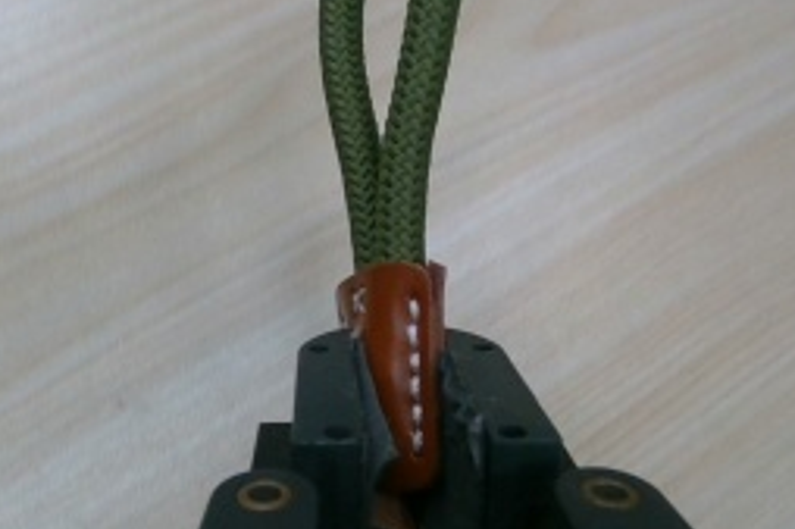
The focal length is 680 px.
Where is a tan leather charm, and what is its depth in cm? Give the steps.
Pixel: (389, 298)
Endpoints: (391, 264), (391, 493)
Span in the image = 493 - 264 = 229 px
Real span ~ 2.9 cm
Depth = focal length * real span / span in the image = 680 * 2.9 / 229 = 8.6 cm
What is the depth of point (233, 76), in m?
0.174
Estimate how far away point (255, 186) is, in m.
0.163
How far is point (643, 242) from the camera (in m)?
0.165
